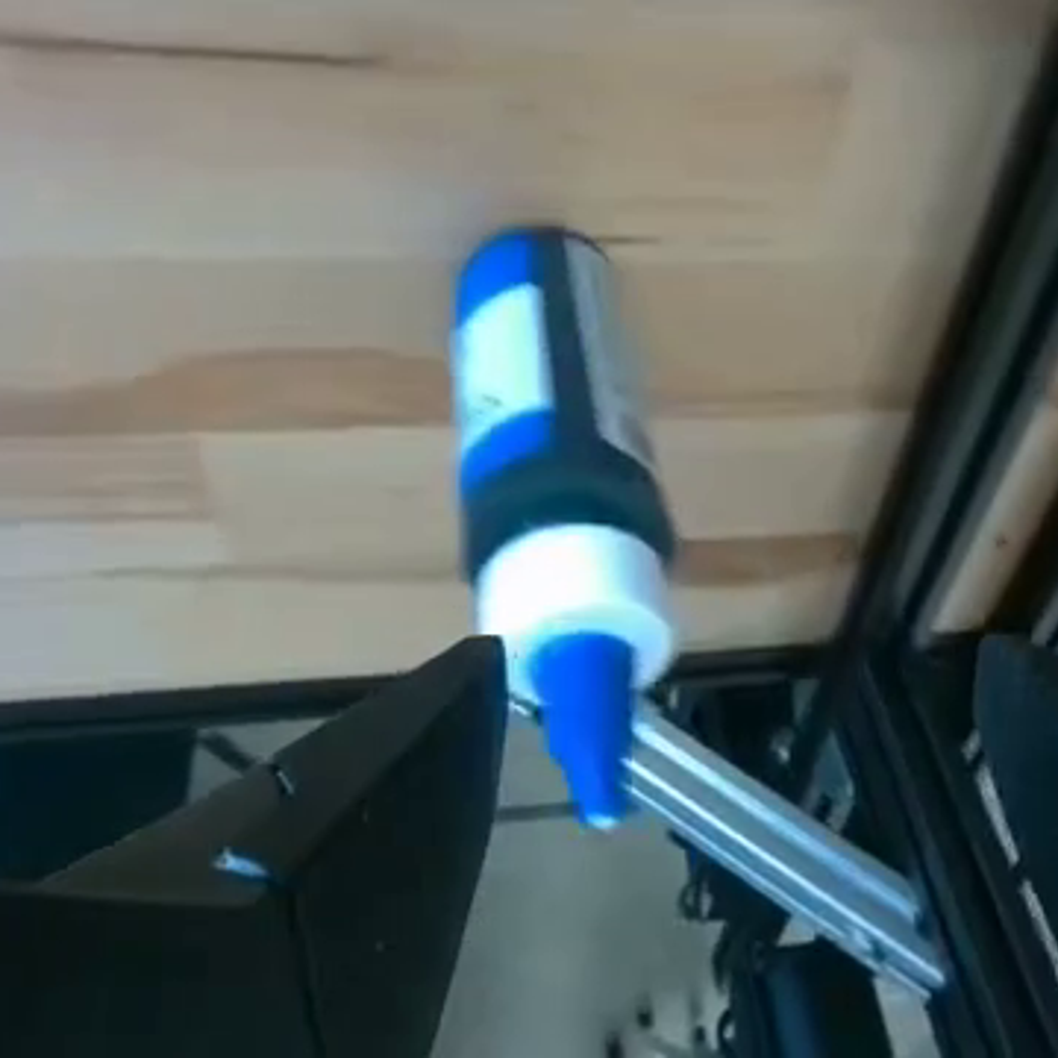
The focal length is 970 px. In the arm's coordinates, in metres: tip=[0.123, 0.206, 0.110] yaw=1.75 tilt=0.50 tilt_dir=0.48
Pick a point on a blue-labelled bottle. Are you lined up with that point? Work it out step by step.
Blue-labelled bottle: at (556, 486)
Where the gripper would land: (630, 166)
Gap right in the image: about -0.021 m
Gap up in the image: about -0.008 m
Image right, in the arm's axes = (cos(yaw), sin(yaw)) = (cos(1.75), sin(1.75)) = (-0.178, 0.984)
Image up, in the arm's axes = (-sin(yaw), cos(yaw)) = (-0.984, -0.178)
Move = gap right * image right + gap up * image up = -0.021 * (-0.178, 0.984) + (-0.008) * (-0.984, -0.178) = (0.012, -0.019) m
Target = tip + move = (0.123, 0.206) + (0.012, -0.019) = (0.135, 0.187) m
Distance to move = sqrt(0.012^2 + (-0.019)^2) = 0.022 m
Lined up (within 0.02 m)? 0.022 >= 0.02, so no
